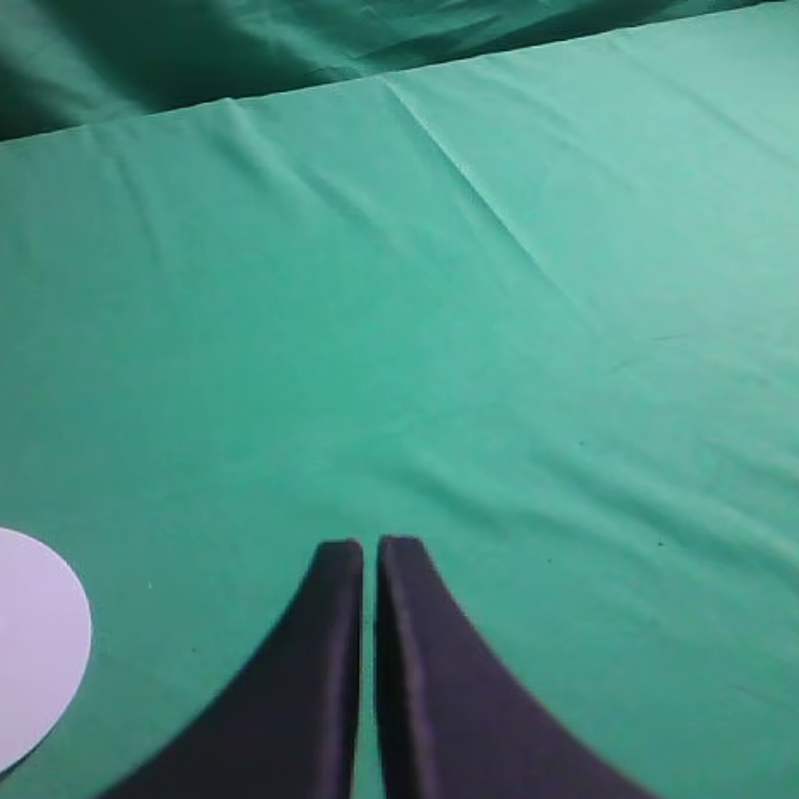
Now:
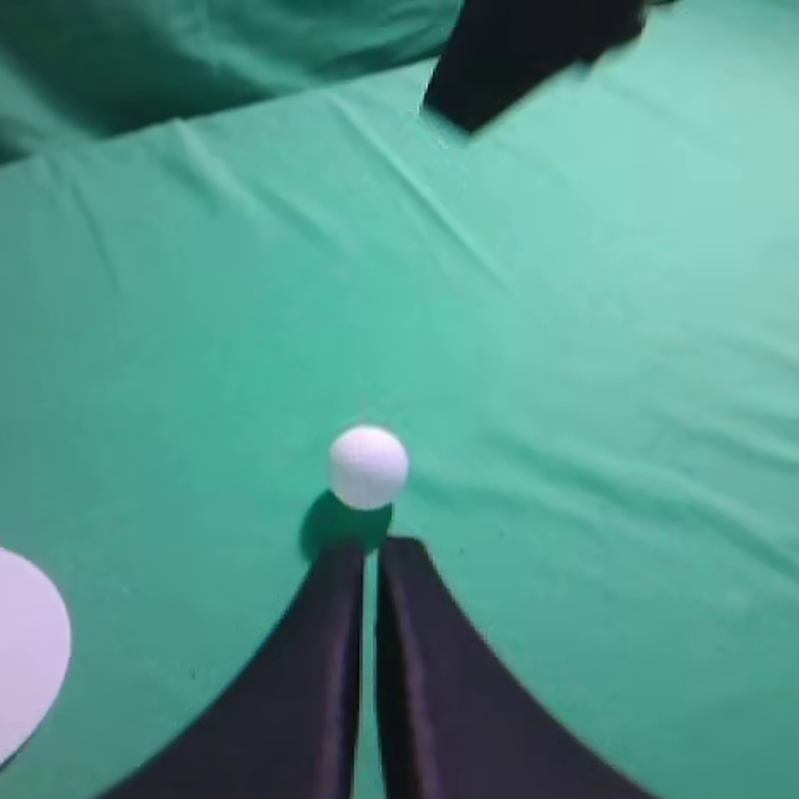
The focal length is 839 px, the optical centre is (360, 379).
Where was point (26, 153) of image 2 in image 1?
[75, 121]
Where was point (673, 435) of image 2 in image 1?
[736, 470]
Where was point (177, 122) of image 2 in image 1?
[227, 100]
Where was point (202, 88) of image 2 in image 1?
[257, 66]
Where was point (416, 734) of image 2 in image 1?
on the gripper
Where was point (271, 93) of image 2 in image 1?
[326, 76]
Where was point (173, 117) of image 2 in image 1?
[224, 95]
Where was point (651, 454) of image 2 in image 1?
[711, 488]
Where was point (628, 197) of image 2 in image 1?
[696, 211]
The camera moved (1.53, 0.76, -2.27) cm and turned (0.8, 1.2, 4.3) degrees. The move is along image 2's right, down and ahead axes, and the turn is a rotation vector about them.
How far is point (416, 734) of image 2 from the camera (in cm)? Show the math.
In image 1: it moves with the camera, so can't triangulate
Depth by eye ≈ 7.2 cm
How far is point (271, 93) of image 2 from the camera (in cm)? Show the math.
In image 1: (326, 76)
Lens distortion: small
Without the rotation = (326, 76) rotated by (-0.8, -1.2, -4.3) degrees = (286, 93)
Parallax in x = 286 - 271 = 15 px
Pixels from centre = 286 - 360 = -74 px
Depth = (focal length * move right - pixels from centre * move ahead) / parallax = (839 * 1.53 - (-74) * (-2.27)) / 15 = (1283.67 - 167.98) / 15 = 1115.69 / 15 = 74.4 cm
